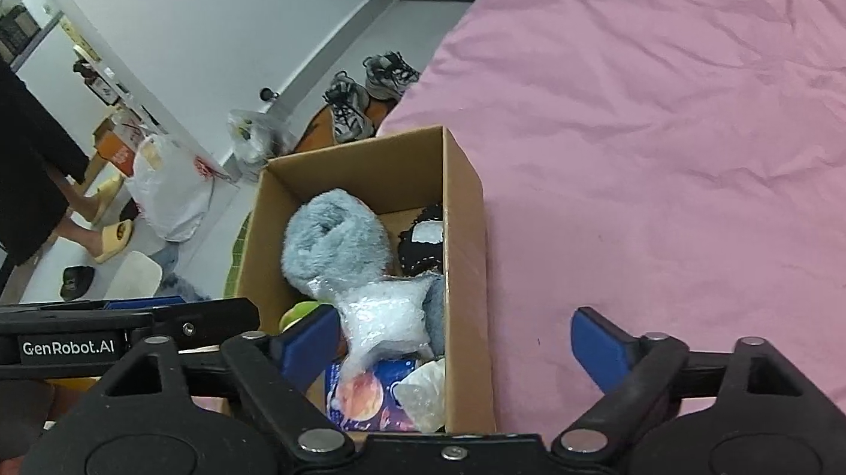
**Question:** Tell me which is smaller in real life, the white bag at <169, 191> or the fluffy grey-blue plush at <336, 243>.
**Answer:** the fluffy grey-blue plush

**Question:** Which way across the photo must the fluffy grey-blue plush be dragged so that it reaches the white bag at <169, 191>? Answer right or left.
**Answer:** left

**Question:** The location of the fluffy grey-blue plush at <336, 243>: how do I move the cardboard box at <405, 173> there, using the camera's left/right, up/down and forward/back?
**Answer:** 4.5 cm left, 5.1 cm down, 3.8 cm back

**Question:** Depth check: is the white bag at <169, 191> closer to or farther from the camera than the cardboard box at <405, 173> is? Answer closer or farther.
**Answer:** farther

